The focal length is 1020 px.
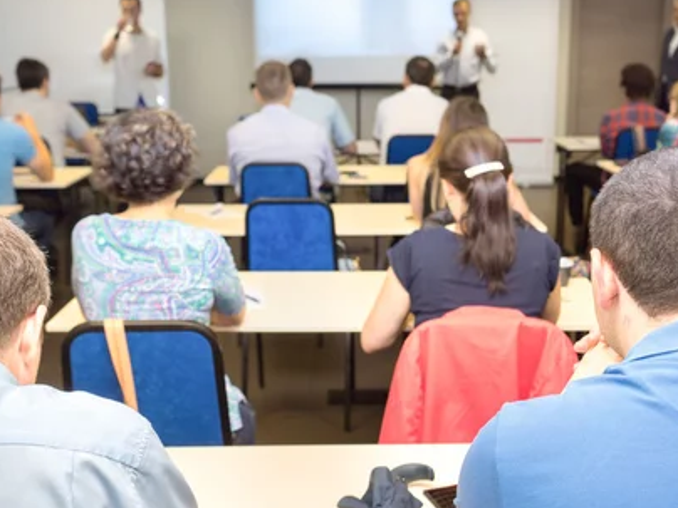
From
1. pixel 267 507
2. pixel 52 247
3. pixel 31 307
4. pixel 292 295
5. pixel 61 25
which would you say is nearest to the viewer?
pixel 31 307

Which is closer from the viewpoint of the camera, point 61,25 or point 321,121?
point 321,121

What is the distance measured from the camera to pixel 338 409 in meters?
4.29

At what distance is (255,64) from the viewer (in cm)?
983

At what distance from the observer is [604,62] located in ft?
32.7

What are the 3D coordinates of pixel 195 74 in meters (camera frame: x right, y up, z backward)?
(-1.41, 1.76, -10.05)

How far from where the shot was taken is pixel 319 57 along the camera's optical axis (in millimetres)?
9704

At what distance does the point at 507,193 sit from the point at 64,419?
171 centimetres

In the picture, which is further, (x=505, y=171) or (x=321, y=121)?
(x=321, y=121)

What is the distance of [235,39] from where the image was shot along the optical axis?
9.95 m

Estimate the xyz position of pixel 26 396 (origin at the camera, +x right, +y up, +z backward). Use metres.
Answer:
(-0.36, -0.16, -1.17)

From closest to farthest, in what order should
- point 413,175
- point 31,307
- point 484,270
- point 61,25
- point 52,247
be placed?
point 31,307, point 484,270, point 413,175, point 52,247, point 61,25

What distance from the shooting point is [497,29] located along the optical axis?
9.44 m

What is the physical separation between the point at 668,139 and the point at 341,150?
7.02 feet

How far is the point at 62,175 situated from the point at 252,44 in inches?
170

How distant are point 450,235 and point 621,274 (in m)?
1.45

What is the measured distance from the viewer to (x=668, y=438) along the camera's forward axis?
1021mm

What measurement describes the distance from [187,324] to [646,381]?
55.2 inches

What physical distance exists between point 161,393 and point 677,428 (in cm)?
158

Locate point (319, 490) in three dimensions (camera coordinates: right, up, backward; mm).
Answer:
(-35, -430, -1845)

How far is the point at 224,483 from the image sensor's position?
1883 millimetres

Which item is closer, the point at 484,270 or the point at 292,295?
the point at 484,270

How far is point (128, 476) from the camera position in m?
1.16
